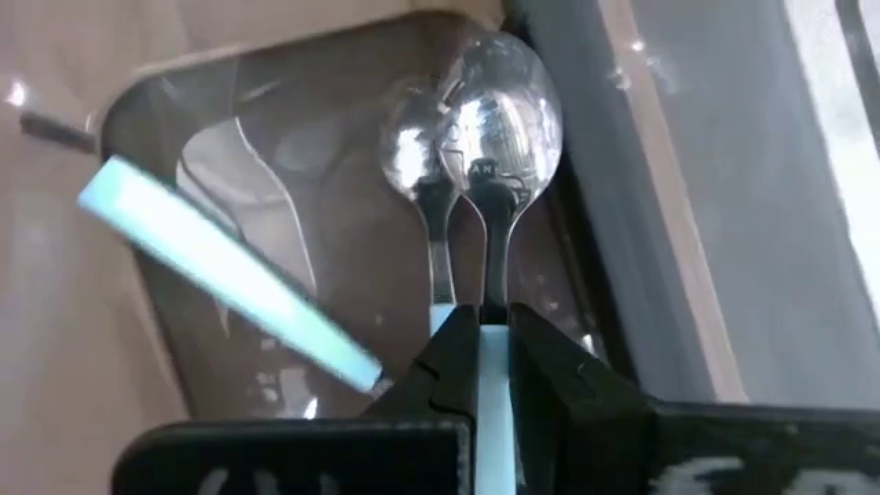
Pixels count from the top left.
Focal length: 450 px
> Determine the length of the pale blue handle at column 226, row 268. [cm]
Approximately 9 cm.
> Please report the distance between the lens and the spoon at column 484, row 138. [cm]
Approximately 11 cm.
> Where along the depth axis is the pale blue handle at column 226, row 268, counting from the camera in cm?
Approximately 12 cm.
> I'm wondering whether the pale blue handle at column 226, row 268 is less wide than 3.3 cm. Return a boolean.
True
